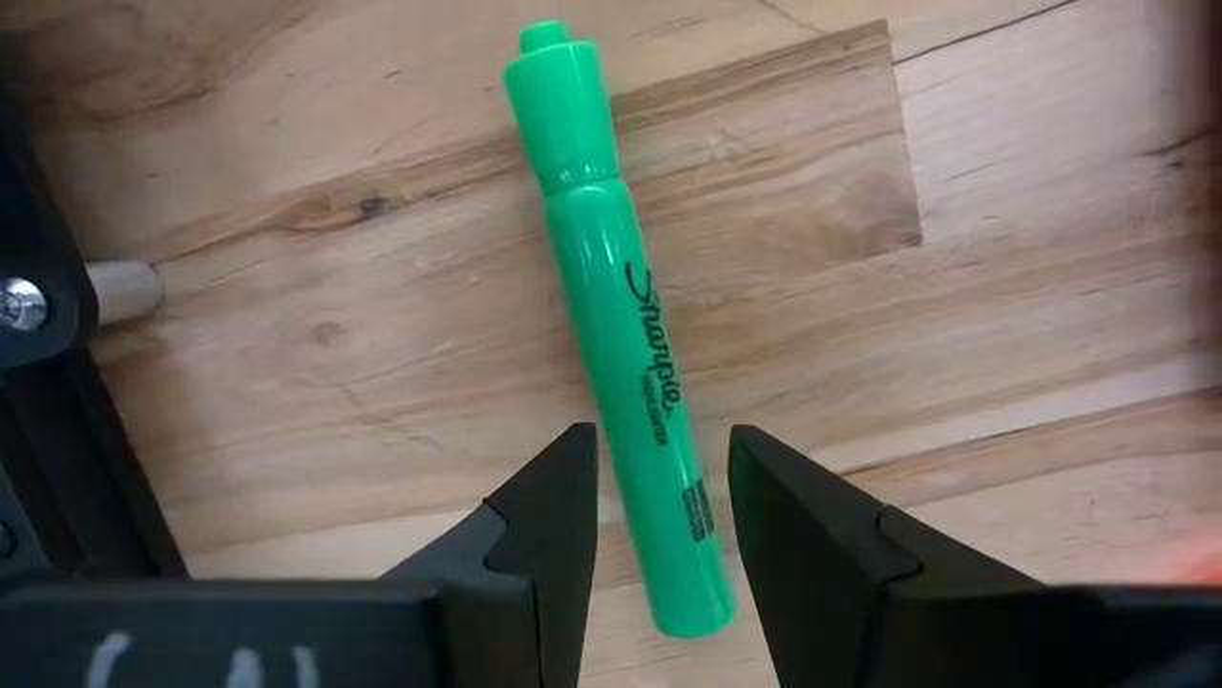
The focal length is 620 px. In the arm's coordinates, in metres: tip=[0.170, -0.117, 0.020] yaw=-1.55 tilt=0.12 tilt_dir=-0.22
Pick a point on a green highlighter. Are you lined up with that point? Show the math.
Green highlighter: pixel (627, 364)
Where the gripper would land: (669, 446)
Gap right in the image: about -0.008 m
Gap up in the image: about 0.015 m
Image right, in the arm's axes = (cos(yaw), sin(yaw)) = (cos(-1.55), sin(-1.55)) = (0.021, -1.000)
Image up, in the arm's axes = (-sin(yaw), cos(yaw)) = (1.000, 0.021)
Move = gap right * image right + gap up * image up = -0.008 * (0.021, -1.000) + 0.015 * (1.000, 0.021) = (0.015, 0.008) m
Target = tip + move = (0.170, -0.117) + (0.015, 0.008) = (0.185, -0.109) m
Distance to move = sqrt(0.015^2 + 0.008^2) = 0.017 m
Lined up (within 0.02 m)? 0.017 < 0.02, so yes
